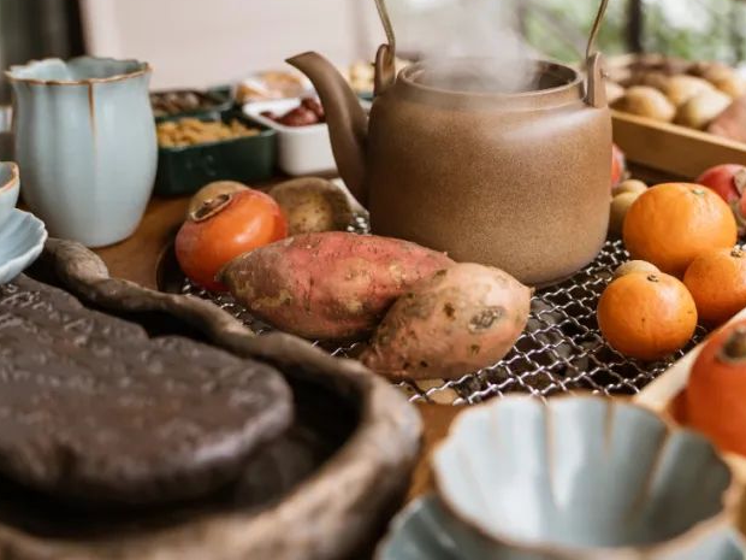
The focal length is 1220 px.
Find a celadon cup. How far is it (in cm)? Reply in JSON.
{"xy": [84, 145], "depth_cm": 68.5}
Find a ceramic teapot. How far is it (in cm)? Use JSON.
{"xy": [479, 129], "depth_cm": 61.8}
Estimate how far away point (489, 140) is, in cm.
61.6
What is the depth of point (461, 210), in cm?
62.5
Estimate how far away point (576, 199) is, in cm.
64.0
